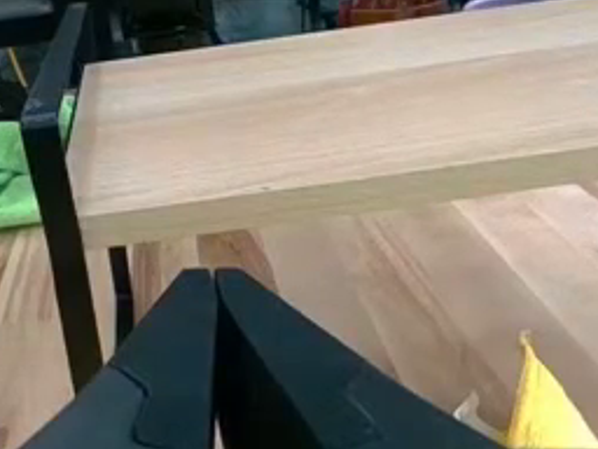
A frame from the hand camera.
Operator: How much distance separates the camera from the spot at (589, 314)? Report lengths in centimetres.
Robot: Roughly 42.7 cm.
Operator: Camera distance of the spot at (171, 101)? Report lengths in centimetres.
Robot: Close to 31.8 cm.
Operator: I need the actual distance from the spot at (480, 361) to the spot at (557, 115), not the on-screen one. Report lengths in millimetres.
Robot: The distance is about 160 mm.
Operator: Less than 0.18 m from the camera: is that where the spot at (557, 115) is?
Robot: No.
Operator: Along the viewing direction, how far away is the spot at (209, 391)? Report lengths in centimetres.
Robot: Depth: 7.0 cm.
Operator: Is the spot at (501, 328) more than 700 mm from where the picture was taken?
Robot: No.
